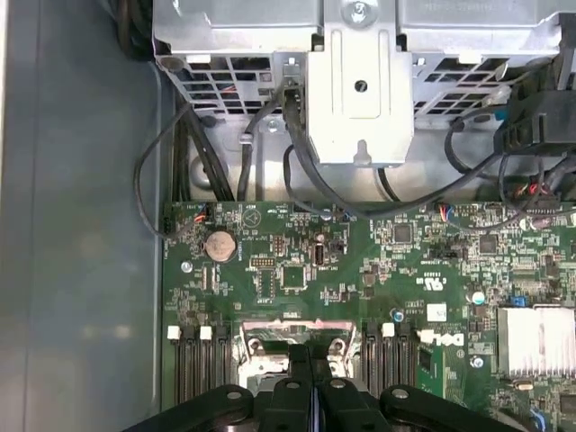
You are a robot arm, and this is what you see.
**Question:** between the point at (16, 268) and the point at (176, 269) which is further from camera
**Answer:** The point at (176, 269).

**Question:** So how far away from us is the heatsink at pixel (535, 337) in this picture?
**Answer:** 22.8 cm.

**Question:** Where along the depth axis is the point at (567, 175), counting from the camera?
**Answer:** 24.8 cm.

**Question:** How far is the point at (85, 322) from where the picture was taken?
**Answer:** 15.3 cm.

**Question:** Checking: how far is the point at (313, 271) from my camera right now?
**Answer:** 24.1 cm.

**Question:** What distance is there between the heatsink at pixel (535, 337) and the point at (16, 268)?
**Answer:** 27.9 cm.

